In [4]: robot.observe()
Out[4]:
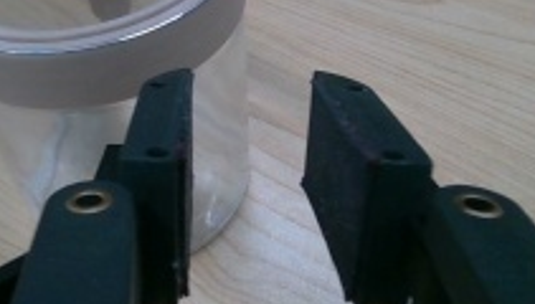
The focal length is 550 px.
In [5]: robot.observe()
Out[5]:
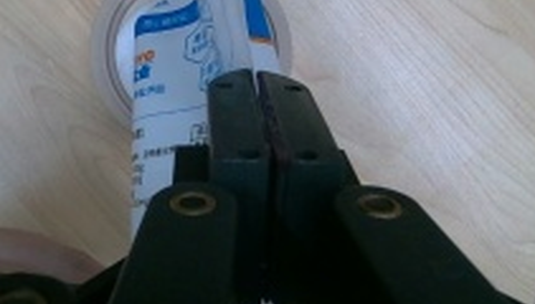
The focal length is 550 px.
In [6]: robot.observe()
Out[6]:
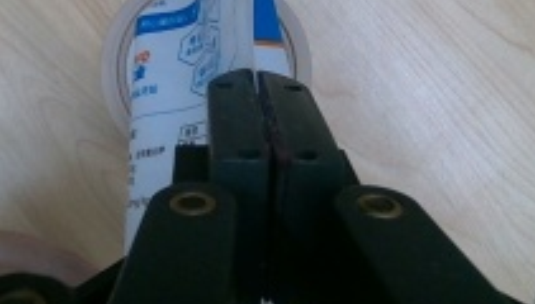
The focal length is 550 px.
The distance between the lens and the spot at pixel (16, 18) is 275 millimeters.
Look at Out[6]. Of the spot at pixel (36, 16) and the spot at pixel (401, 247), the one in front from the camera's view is the spot at pixel (401, 247).
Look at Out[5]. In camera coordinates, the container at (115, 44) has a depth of 293 millimeters.
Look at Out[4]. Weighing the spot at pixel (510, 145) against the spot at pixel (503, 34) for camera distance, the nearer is the spot at pixel (510, 145).
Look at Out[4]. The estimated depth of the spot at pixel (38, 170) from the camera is 127 millimeters.
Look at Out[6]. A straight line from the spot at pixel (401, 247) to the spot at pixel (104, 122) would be 241 millimeters long.
